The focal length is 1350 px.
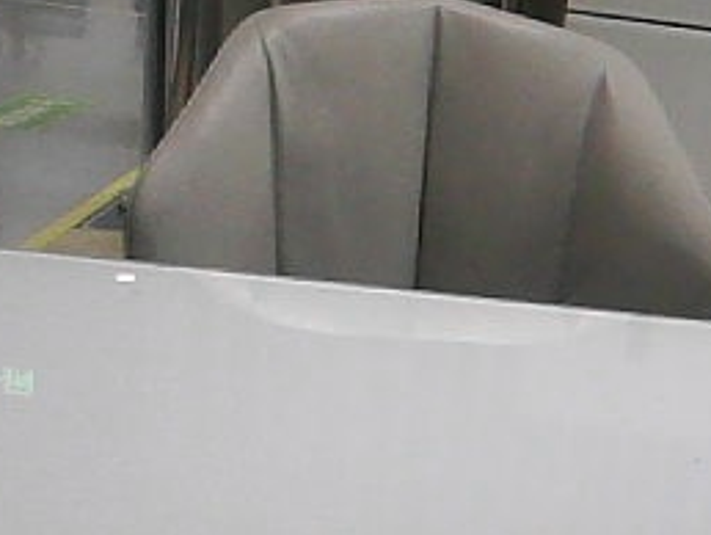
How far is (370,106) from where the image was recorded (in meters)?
1.177

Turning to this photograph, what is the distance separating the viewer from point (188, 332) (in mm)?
802

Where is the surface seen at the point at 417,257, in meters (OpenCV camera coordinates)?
(0.054, -0.009, 1.192)

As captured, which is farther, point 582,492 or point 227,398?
point 227,398

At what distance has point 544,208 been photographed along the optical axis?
3.796ft

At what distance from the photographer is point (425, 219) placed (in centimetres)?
119.3

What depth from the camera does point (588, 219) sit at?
1.136m

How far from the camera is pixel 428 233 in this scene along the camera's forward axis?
1.191 m

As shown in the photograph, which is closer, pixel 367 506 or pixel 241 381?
pixel 367 506

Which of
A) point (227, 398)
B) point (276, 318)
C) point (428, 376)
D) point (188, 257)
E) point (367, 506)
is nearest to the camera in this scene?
point (367, 506)

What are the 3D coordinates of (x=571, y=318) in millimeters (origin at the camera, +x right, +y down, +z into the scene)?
(142, 33, 879)

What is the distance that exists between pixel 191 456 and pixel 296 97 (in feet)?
1.860

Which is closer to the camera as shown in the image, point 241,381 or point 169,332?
point 241,381

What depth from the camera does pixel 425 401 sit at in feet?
2.372

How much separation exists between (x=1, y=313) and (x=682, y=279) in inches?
21.08

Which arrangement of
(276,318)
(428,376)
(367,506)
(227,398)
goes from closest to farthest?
(367,506) → (227,398) → (428,376) → (276,318)

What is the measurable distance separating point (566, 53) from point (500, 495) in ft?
2.132

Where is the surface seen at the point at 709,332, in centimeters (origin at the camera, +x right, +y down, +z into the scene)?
(23.4, 4.2, 87.4)

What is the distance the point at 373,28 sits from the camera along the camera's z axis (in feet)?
3.889

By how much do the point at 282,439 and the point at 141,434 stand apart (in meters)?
0.065

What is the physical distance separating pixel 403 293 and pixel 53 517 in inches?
14.83

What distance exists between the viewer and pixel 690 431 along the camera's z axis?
2.309 feet

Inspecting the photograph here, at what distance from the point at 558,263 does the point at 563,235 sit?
0.95 inches
